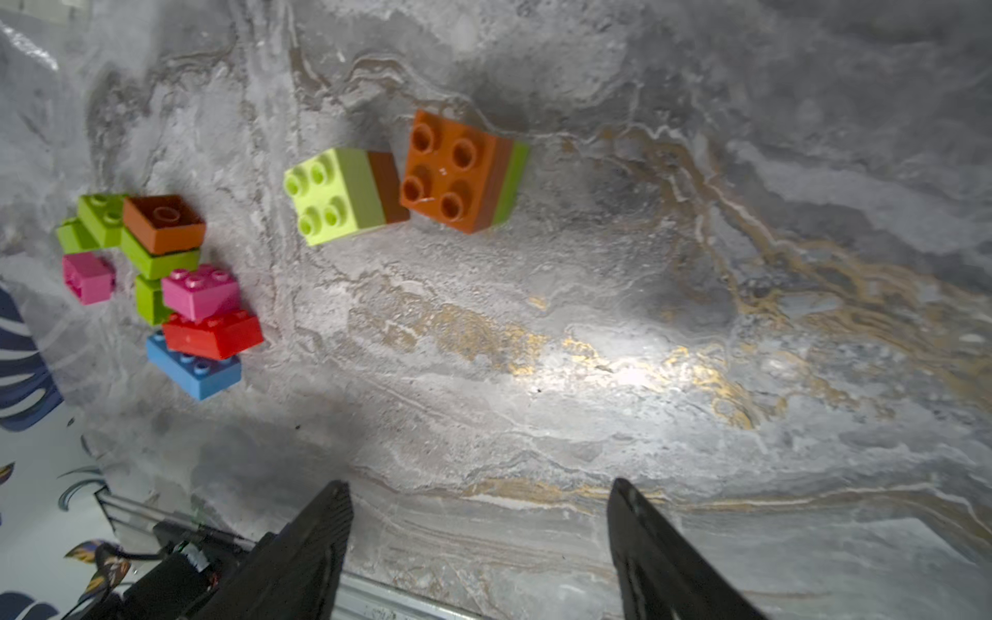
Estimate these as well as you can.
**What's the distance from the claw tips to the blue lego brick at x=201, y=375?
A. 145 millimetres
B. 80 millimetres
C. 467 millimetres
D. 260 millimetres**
D

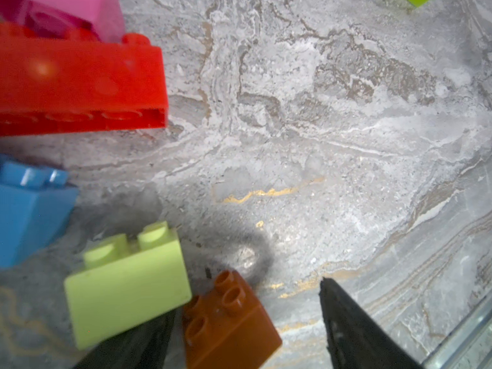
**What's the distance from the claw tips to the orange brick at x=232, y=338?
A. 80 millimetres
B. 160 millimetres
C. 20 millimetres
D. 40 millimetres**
C

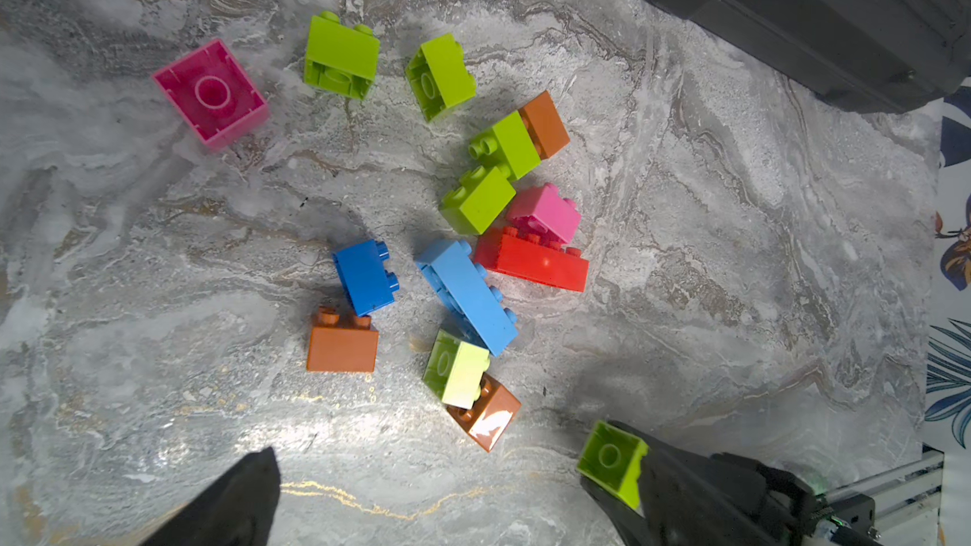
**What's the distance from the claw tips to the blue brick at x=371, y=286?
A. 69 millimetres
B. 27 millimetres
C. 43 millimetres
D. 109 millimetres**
D

